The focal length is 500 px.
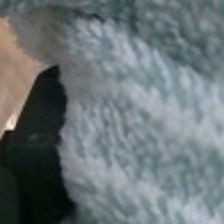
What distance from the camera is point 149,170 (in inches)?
2.70

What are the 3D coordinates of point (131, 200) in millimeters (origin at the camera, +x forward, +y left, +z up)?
(68, -3, -12)

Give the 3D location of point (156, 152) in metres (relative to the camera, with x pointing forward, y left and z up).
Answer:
(0.068, -0.006, -0.005)

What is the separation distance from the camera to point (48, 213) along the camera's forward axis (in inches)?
3.07

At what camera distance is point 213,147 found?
6.7 cm

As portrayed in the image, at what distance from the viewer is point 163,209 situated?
2.61 inches

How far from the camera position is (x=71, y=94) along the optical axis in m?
0.079

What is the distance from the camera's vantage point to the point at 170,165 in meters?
0.068

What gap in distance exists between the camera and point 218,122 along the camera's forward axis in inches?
2.64

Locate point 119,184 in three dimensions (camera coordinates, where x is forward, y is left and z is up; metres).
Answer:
(0.069, -0.001, -0.010)

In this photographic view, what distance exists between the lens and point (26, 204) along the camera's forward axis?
76 mm

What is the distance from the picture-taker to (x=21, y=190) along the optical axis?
0.074 meters
